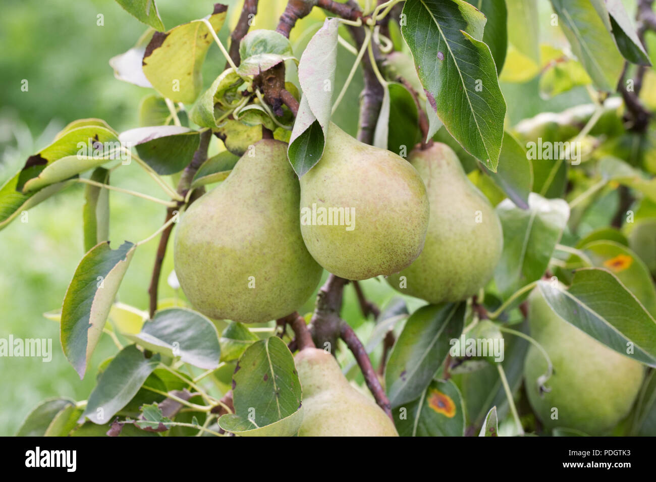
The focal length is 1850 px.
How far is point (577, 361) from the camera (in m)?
1.01
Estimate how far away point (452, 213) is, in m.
0.92
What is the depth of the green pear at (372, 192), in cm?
84.4
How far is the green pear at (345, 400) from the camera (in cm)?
88.9
